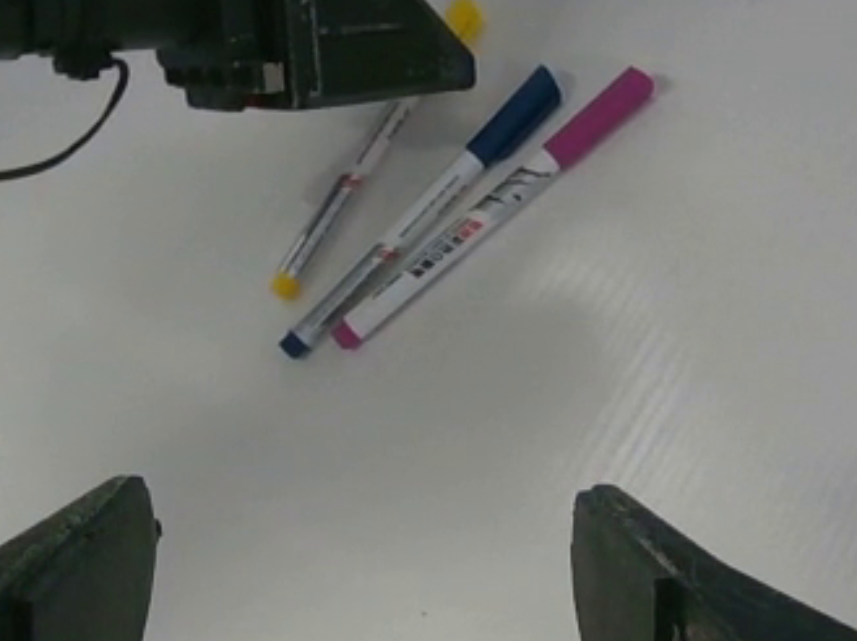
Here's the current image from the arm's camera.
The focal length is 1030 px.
If a plan requires the blue cap at pixel column 535, row 97 to be left of the gripper in the camera view, is that requirement met?
Answer: no
To tow the magenta cap at pixel column 629, row 95 over to the yellow cap at pixel column 467, row 11, which way should the robot drag it, right or left?
Answer: left
To push the yellow cap at pixel column 467, row 11 toward the magenta cap at pixel column 629, row 95, should I put my hand on the right or left side of the yellow cap at pixel column 467, row 11, as seen from the camera?
Answer: left
